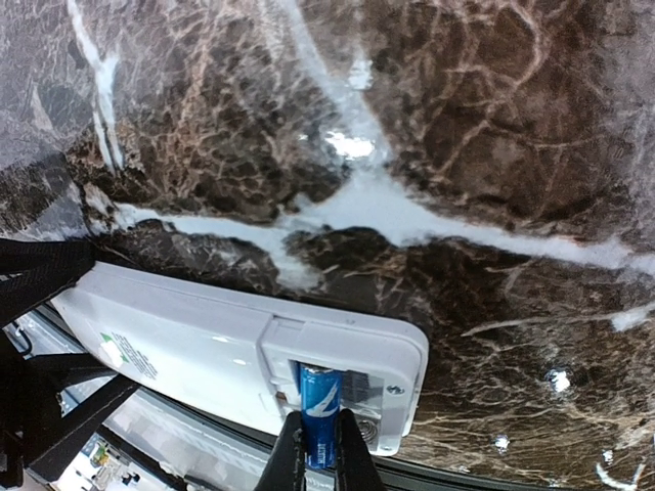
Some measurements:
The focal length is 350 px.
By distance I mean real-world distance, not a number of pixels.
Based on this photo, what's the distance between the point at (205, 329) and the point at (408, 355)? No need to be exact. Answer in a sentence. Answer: The Euclidean distance from the point at (205, 329) to the point at (408, 355) measures 5 centimetres.
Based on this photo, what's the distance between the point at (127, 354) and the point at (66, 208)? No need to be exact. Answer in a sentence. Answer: The Euclidean distance from the point at (127, 354) to the point at (66, 208) measures 6 centimetres.
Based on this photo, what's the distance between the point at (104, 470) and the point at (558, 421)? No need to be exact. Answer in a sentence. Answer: The Euclidean distance from the point at (104, 470) to the point at (558, 421) measures 325 centimetres.
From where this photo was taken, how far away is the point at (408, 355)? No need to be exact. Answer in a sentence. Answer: From the lens, the point at (408, 355) is about 7 centimetres away.
